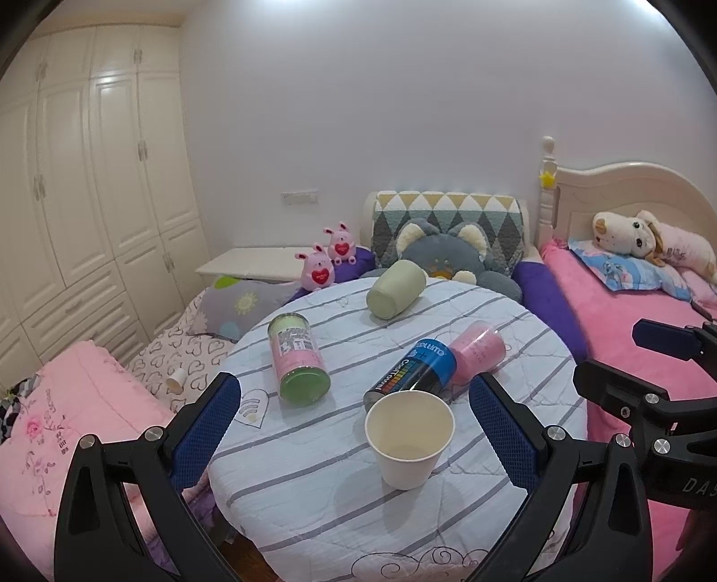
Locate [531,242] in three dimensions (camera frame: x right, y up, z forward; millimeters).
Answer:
(815, 229, 1112)

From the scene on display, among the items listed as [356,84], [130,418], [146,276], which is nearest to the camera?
[130,418]

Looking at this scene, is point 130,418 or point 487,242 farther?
point 487,242

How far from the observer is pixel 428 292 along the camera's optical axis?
0.539 meters

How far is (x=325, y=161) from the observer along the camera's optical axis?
1308mm

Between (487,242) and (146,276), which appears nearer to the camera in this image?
(487,242)

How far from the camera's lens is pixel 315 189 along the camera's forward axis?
1406 mm

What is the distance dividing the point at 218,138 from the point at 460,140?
4.726 ft

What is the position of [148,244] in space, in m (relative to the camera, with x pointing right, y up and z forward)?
(-1.364, 0.310, 1.406)

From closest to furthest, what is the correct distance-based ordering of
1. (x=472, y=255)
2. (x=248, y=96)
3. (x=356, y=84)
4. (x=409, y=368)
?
(x=409, y=368)
(x=472, y=255)
(x=356, y=84)
(x=248, y=96)

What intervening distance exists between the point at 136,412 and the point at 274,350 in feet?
1.879

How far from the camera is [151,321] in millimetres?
1469

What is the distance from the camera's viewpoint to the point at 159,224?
146.3cm

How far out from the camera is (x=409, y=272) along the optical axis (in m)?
0.484

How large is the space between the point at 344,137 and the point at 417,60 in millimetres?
532

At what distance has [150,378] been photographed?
0.915 metres

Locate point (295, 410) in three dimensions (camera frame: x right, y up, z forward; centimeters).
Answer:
(-7.7, -14.6, 31.1)

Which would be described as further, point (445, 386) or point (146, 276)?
point (146, 276)

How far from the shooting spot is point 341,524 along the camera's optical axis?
7.18 inches

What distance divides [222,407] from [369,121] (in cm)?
134.6

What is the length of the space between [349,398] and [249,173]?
1.578m

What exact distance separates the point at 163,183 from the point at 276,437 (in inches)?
75.06

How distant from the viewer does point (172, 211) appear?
1.556 meters
